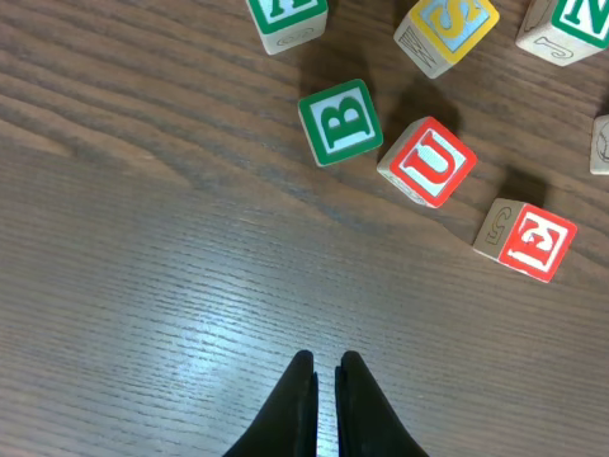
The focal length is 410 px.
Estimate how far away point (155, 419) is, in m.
0.224
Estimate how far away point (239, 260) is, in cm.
21.4
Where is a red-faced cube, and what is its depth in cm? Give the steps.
Pixel: (525, 236)
Edges: (511, 266), (539, 208)
Size in pixels = sqrt((539 - 511)**2 + (266 - 208)**2) = 64 px
Actual size ~ 3.0 cm
Distance from the camera = focal length * actual size / size in pixels = 410 * 3.0 / 64 = 19.2 cm
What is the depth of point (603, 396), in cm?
23.7
